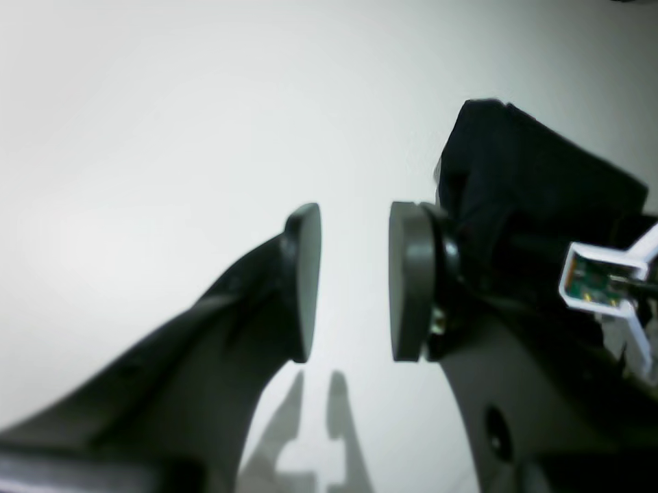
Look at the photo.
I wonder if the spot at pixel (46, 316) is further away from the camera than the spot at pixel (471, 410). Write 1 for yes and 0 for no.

1

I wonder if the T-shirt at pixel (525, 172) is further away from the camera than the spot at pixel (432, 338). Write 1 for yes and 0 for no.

1

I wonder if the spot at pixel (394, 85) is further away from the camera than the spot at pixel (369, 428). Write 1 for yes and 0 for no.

1

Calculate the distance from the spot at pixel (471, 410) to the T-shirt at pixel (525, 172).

Close to 32.3 cm.

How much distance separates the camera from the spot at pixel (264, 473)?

Its depth is about 29.3 cm.

